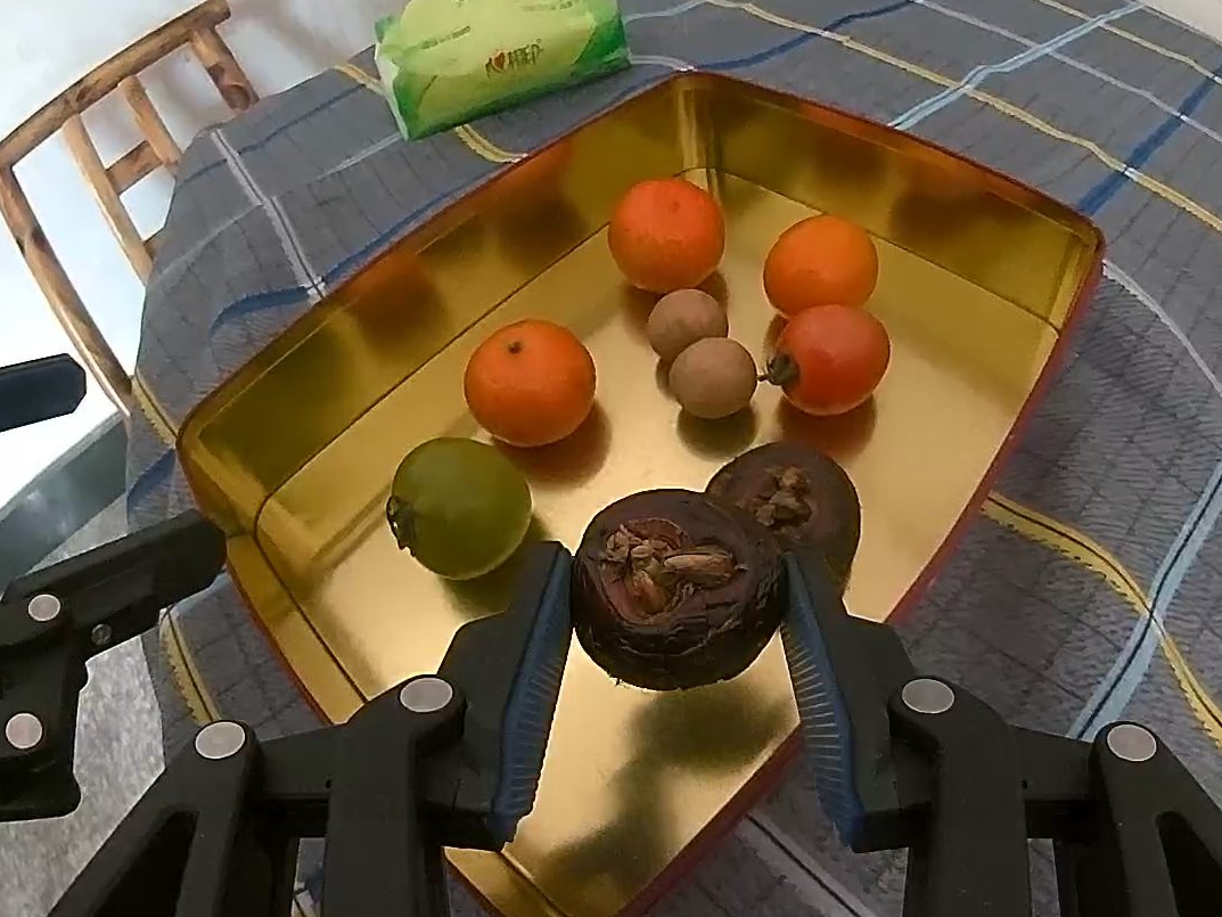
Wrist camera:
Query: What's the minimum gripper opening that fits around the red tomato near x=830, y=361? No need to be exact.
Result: ~3 cm.
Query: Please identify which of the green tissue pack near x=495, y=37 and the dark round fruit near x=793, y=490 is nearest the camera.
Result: The dark round fruit.
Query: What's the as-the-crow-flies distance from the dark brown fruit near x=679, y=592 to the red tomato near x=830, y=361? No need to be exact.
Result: ~10 cm.
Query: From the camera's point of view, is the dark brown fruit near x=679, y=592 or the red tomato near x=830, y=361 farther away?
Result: The red tomato.
